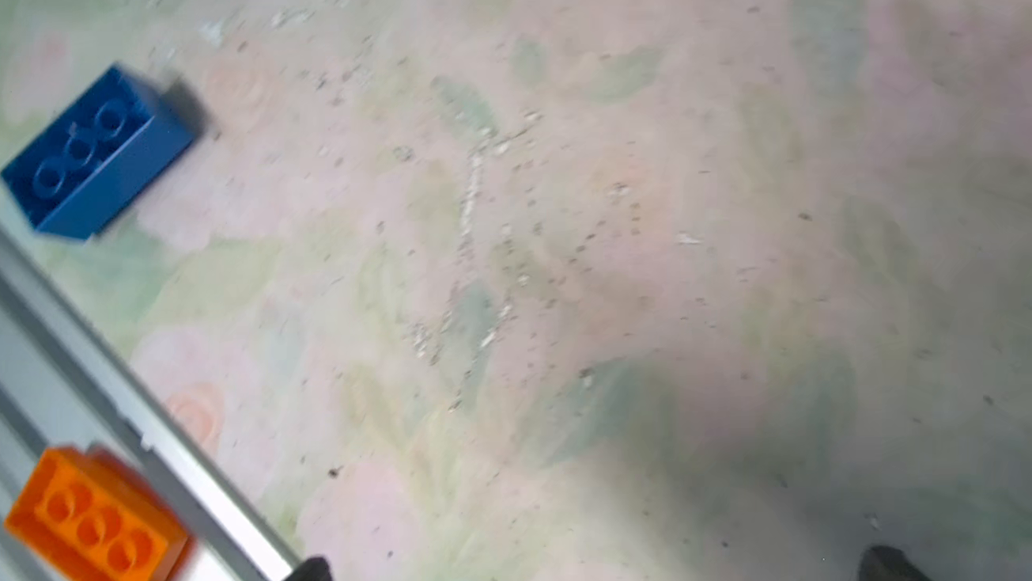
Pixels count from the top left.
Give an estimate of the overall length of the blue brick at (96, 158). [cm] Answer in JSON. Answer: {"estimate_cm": 6.9}
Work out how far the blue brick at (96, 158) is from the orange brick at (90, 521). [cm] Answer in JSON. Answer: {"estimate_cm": 13.3}
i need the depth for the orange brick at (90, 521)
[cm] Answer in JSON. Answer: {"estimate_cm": 20.7}
